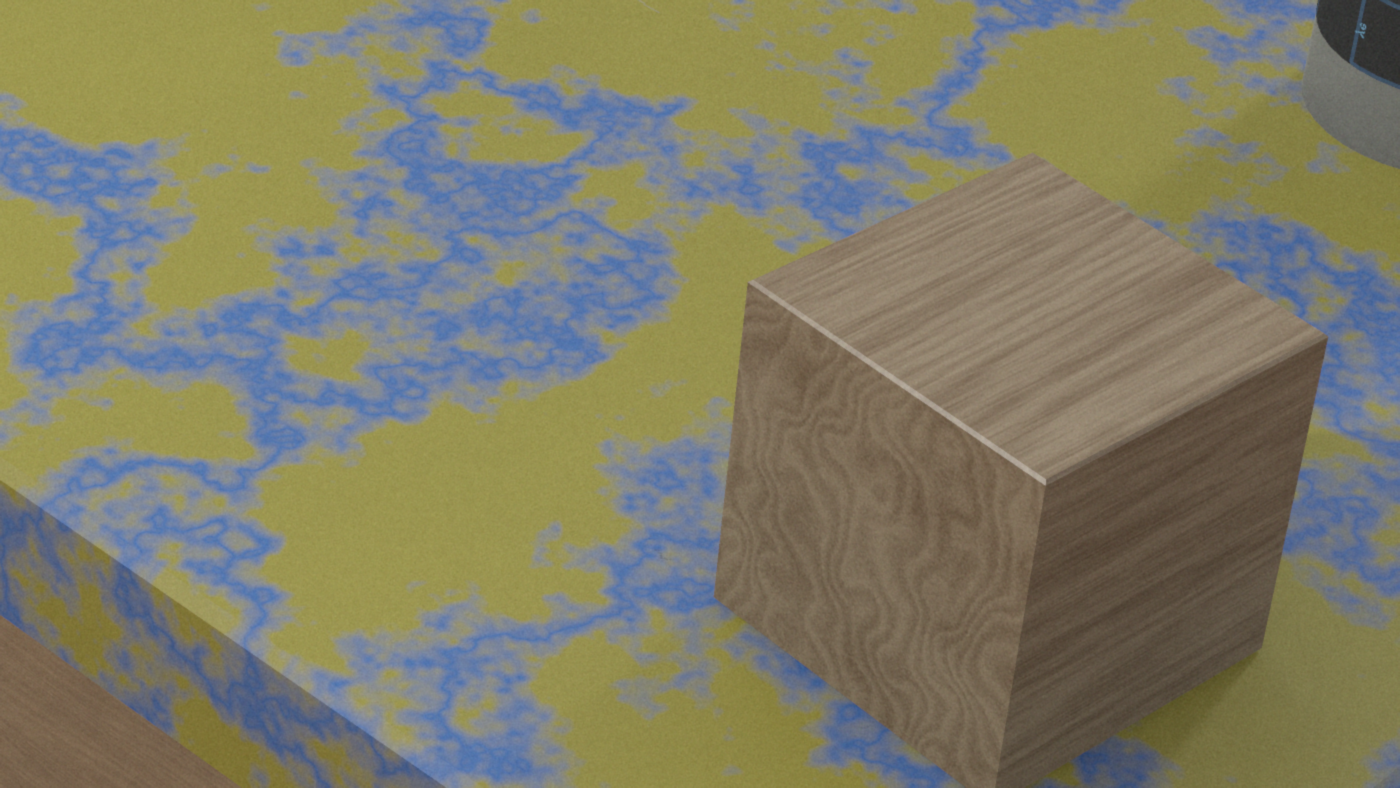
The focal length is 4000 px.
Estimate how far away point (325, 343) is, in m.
0.615
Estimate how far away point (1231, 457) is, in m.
0.539
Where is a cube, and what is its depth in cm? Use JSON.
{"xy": [1012, 469], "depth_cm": 51.2}
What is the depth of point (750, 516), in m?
0.558
